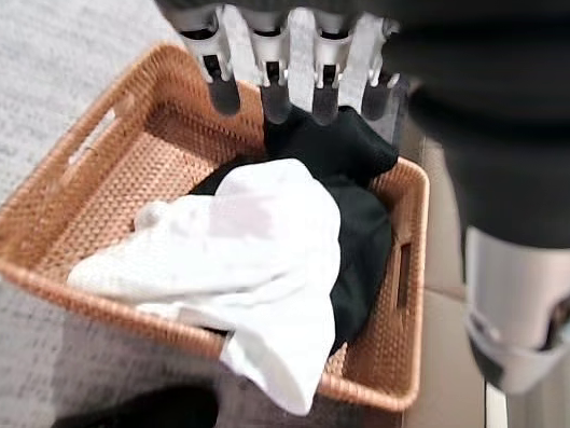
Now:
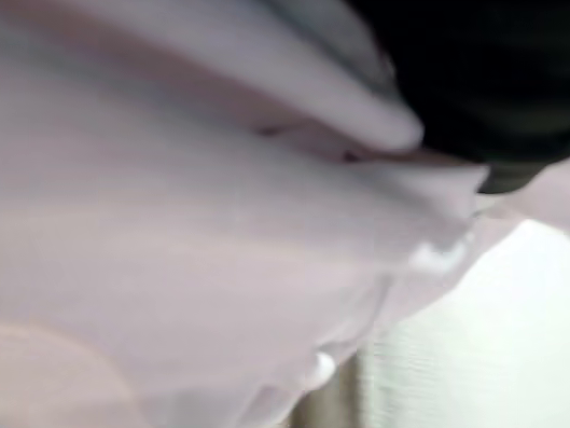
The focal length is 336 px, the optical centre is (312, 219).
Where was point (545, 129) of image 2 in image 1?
moved
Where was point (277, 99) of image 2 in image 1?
out of view
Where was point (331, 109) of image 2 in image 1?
out of view
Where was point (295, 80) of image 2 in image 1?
out of view
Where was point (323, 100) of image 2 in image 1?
out of view
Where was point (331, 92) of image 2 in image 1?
out of view
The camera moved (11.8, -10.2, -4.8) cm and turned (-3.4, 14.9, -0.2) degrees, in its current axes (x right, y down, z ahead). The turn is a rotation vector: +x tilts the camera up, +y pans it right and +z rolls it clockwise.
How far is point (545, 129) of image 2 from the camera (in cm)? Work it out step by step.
Same point in image 1: it moved, so can't triangulate
Depth by eye ≈ 6.5 cm
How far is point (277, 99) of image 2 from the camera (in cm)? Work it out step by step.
Same point in image 1: out of view, so can't triangulate
Depth by eye ≈ 7.0 cm
